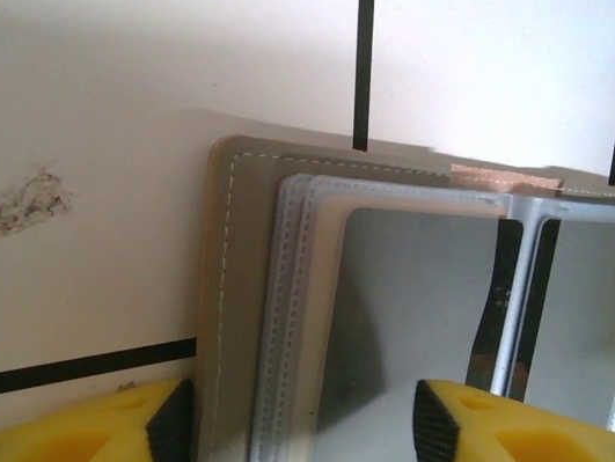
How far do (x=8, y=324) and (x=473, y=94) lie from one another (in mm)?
111

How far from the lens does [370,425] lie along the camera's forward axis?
0.331ft

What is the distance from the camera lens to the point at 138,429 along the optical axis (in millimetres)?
68

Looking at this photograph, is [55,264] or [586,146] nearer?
[55,264]

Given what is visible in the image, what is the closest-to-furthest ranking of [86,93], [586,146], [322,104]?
[86,93], [322,104], [586,146]

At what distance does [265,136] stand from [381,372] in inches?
2.18

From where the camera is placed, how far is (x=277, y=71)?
0.291ft

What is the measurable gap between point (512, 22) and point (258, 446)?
116 millimetres

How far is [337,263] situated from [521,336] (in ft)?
0.218

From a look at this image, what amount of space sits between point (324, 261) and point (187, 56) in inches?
1.75

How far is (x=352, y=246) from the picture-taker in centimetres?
8.7

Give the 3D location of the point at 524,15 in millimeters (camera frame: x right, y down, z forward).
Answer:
(55, -55, 117)

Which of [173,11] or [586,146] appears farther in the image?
[586,146]

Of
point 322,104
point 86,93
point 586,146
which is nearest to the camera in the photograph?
point 86,93

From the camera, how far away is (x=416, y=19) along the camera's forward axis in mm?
102

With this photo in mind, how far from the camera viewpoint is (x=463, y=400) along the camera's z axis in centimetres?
8.0

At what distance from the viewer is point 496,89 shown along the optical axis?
11.7cm

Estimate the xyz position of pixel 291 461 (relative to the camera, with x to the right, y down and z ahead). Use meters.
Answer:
(-0.003, 0.047, 0.092)

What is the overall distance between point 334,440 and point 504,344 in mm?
53

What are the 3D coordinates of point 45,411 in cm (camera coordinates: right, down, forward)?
(-4.7, 3.2, 8.0)

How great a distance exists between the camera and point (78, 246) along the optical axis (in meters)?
0.077

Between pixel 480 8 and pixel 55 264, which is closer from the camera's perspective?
pixel 55 264

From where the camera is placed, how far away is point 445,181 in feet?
0.364
